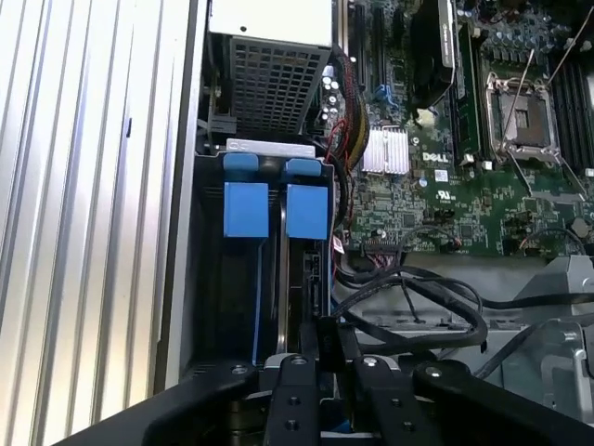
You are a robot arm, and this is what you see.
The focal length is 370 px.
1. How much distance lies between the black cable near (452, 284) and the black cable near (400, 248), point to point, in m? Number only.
0.067
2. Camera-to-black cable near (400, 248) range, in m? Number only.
0.323
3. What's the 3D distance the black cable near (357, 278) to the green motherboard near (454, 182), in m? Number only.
0.139
